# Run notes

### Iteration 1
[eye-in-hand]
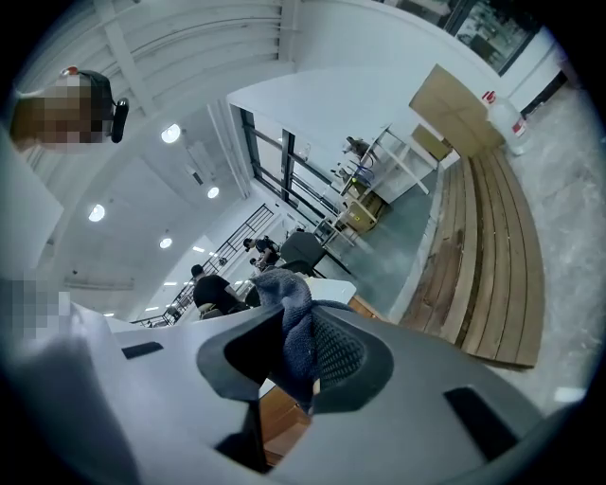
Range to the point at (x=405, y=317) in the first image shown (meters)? The point at (x=405, y=317) in the first image shown sits about 0.6 m away.

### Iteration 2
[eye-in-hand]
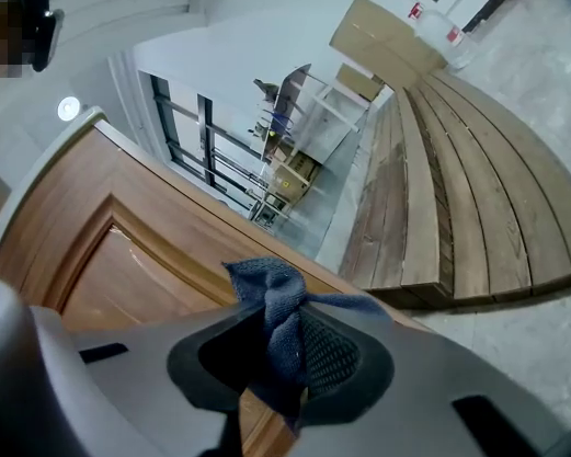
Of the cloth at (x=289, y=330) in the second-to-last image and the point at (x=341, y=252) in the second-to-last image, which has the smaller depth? Looks like the cloth at (x=289, y=330) in the second-to-last image.
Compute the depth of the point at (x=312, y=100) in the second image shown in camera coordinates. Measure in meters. The point at (x=312, y=100) in the second image shown sits about 1.5 m away.

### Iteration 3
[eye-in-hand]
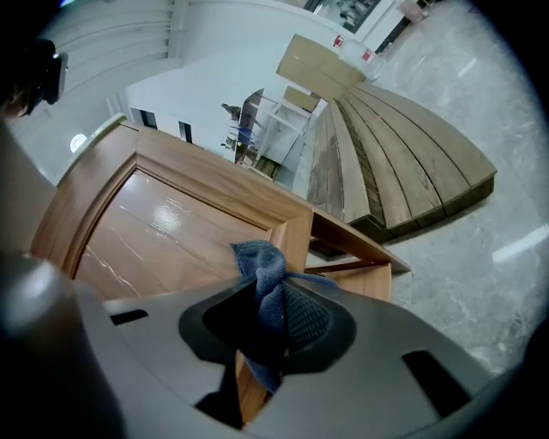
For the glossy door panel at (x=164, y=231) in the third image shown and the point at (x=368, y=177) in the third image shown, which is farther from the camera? The point at (x=368, y=177) in the third image shown is the farther one.
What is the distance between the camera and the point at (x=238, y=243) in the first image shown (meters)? That's 6.0 m.

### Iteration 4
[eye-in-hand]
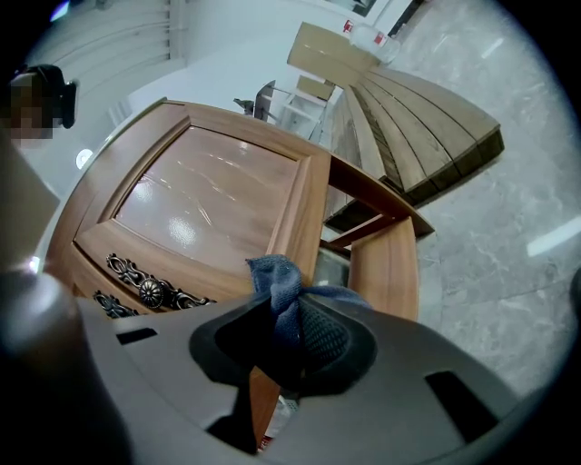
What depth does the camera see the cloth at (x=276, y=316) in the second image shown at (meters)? Depth: 0.1 m.
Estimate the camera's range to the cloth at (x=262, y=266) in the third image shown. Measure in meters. Looks like 0.1 m.
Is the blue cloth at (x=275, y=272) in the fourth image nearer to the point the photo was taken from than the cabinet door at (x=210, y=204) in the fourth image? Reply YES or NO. YES.
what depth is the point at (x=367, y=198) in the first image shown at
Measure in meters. Its depth is about 2.2 m.
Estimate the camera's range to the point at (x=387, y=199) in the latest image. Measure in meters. Looks like 0.3 m.
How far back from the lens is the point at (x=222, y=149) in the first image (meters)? About 4.4 m.
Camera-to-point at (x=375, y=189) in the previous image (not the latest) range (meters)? Close to 0.4 m.
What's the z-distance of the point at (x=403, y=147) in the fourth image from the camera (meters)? Roughly 0.4 m.
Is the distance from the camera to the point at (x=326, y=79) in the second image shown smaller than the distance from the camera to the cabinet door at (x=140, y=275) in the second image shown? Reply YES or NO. NO.
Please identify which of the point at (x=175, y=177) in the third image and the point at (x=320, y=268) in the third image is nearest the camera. Looks like the point at (x=175, y=177) in the third image.
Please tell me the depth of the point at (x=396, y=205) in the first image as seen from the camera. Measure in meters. It's roughly 1.8 m from the lens.
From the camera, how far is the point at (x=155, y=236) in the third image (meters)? It's roughly 0.1 m from the lens.
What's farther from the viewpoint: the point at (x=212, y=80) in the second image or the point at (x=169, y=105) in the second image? The point at (x=169, y=105) in the second image, it's more distant.
